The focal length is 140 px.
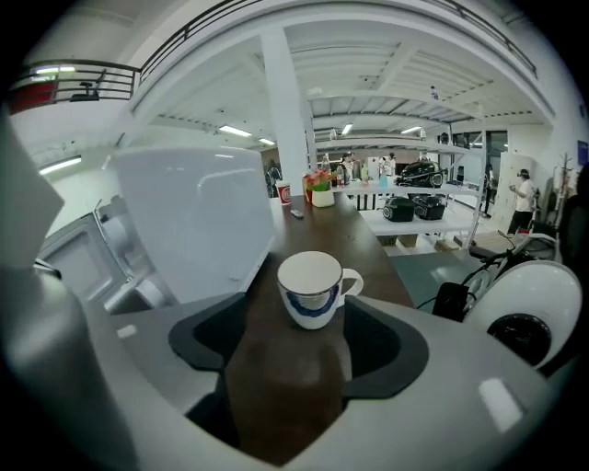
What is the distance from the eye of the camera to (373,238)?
34.6cm

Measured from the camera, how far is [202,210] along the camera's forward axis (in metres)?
0.15

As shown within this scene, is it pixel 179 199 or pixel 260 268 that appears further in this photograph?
pixel 260 268

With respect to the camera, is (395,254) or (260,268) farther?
(395,254)

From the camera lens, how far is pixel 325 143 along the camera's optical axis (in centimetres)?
100.1

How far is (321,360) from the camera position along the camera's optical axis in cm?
12.3

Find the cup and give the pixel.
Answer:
[313, 289]

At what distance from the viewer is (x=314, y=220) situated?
52.4 cm

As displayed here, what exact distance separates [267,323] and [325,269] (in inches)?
4.79

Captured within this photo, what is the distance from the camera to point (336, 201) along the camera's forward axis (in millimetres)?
725

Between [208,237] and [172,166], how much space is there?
9.0 cm

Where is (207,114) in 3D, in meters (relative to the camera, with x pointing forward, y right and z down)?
(2.114, -1.823, -2.455)

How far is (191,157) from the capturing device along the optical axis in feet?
0.42

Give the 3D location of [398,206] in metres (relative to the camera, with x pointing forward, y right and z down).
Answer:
(1.229, 1.071, -0.259)

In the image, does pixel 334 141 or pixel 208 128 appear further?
pixel 208 128

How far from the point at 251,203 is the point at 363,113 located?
5.898 ft

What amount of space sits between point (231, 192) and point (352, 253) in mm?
277

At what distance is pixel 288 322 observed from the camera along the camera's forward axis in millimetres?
177
